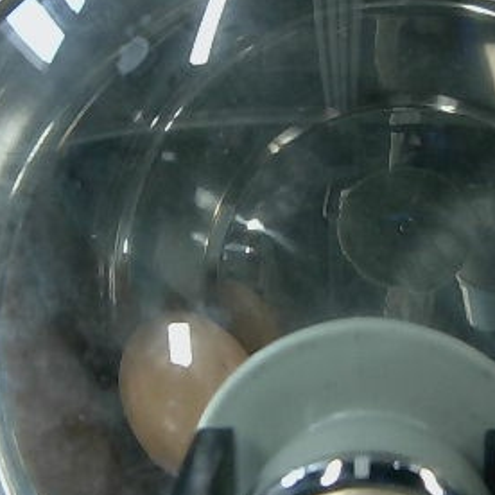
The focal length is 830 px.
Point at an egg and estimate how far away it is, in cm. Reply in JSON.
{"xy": [180, 356], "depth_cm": 25.5}
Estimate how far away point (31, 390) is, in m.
0.227
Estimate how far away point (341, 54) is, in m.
0.245
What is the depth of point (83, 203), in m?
0.237
